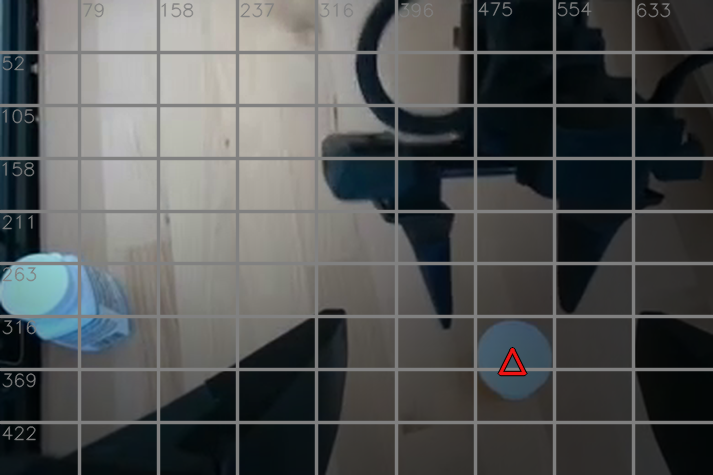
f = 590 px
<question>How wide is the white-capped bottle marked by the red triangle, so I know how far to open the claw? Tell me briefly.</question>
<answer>1.8 in wide.</answer>
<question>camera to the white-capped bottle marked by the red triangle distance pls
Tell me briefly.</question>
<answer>Roughly 14.1 in.</answer>
